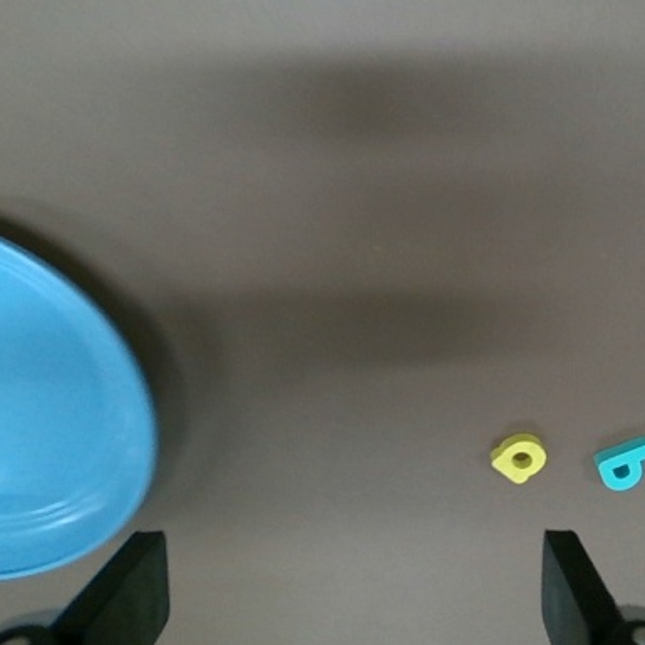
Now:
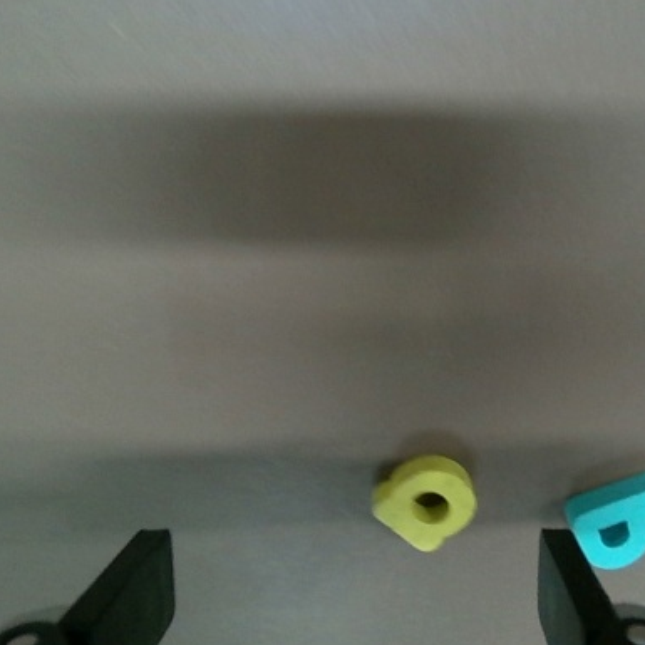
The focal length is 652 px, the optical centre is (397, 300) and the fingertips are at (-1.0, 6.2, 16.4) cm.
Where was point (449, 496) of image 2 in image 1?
[532, 453]
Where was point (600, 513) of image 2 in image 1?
[613, 460]
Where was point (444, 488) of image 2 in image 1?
[529, 449]
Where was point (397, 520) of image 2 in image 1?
[504, 467]
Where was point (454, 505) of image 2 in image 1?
[534, 458]
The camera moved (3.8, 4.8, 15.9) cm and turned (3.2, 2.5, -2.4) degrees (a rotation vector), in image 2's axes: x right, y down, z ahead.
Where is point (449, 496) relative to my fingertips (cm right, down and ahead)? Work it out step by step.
In image 1: (532, 453)
Lens distortion: small
With the camera's turn undone = (532, 453) rotated by (-3.2, -2.5, 2.4) degrees = (497, 496)
Parallax in x = 497 - 449 = 48 px
Pixels from centre = 497 - 397 = 100 px
Depth = (focal length · move right - pixels from centre · move ahead) / parallax = (652 · 3.8 - 100 · 15.9) / 48 = (2477.6 - 1590) / 48 = 887.6 / 48 = 18.5 cm
Right of the camera = (x - centre x) · depth / focal length = (449 - 397) · 18.5 / 652 = 1.5 cm
Down from the camera = (y - centre y) · depth / focal length = (496 - 300) · 18.5 / 652 = 5.6 cm
From the fingertips = (right, down, depth) - fingertips = (1.5, 5.6, 18.5) - (-1.0, 6.2, 16.4) = (2.5, -0.6, 2.1) cm
Between the fingers? no
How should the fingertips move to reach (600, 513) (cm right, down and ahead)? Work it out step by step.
In image 1: (613, 460)
Lens distortion: small, but there's too little parallax to triangulate reliably
Depth by eye ≈ 18.4 cm
Right of the camera = (x - centre x) · depth / focal length = (600 - 397) · 18.4 / 652 = 5.7 cm
Down from the camera = (y - centre y) · depth / focal length = (513 - 300) · 18.4 / 652 = 6.0 cm
From the fingertips = (right, down, depth) - fingertips = (5.7, 6.0, 18.4) - (-1.0, 6.2, 16.4) = (6.7, -0.2, 2.0) cm
Between the fingers? no
